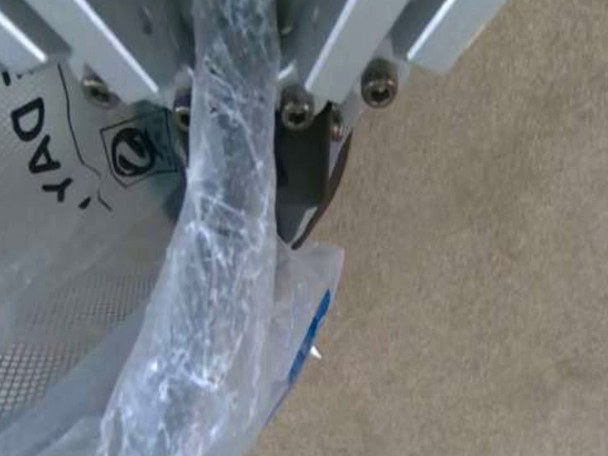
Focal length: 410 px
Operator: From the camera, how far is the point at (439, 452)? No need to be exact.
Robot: 505 mm, roughly.
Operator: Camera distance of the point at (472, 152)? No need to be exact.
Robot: It's 409 mm away.
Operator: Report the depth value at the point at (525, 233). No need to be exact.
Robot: Roughly 425 mm from the viewpoint.
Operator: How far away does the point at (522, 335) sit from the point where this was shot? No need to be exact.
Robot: Its depth is about 455 mm.
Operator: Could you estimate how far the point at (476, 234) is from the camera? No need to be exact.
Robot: 431 mm, roughly.
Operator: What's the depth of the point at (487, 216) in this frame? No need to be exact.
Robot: About 425 mm from the camera.
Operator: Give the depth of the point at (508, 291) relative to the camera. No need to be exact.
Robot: 443 mm.
